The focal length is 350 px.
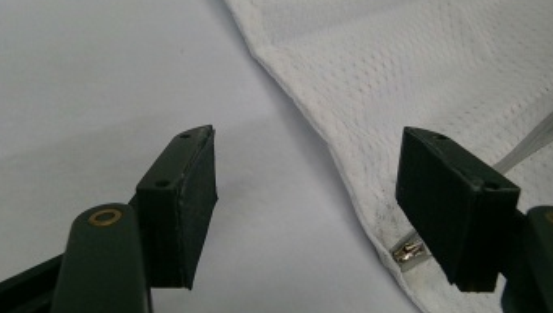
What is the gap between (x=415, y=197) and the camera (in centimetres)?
9.6

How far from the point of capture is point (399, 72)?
0.624 ft

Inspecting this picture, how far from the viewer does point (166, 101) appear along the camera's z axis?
146 mm

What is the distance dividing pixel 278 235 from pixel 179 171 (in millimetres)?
74

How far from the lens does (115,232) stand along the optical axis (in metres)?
0.064

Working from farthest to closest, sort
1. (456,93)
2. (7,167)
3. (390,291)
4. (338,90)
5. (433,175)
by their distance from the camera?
(456,93), (338,90), (390,291), (7,167), (433,175)

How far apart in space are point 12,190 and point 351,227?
130mm

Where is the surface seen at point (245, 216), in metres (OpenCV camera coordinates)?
(-0.012, 0.024, 0.142)

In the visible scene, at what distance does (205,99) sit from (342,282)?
0.317ft

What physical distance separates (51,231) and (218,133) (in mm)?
70

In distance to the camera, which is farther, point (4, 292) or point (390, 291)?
point (390, 291)

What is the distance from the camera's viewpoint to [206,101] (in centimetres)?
15.2

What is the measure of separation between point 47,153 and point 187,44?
0.241ft

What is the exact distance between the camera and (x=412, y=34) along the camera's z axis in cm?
20.2

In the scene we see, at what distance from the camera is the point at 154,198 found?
72mm

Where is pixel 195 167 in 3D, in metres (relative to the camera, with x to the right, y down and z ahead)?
(-0.020, 0.003, 0.085)

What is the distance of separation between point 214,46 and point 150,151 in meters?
0.060

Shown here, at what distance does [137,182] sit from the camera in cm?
13.2

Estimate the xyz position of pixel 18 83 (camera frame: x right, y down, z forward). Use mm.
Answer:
(-98, -28, 130)

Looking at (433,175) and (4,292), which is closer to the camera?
(4,292)

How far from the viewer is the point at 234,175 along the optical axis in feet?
0.478

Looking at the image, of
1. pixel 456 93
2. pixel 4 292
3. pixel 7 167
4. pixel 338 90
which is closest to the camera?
pixel 4 292

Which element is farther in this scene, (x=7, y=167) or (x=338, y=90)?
(x=338, y=90)
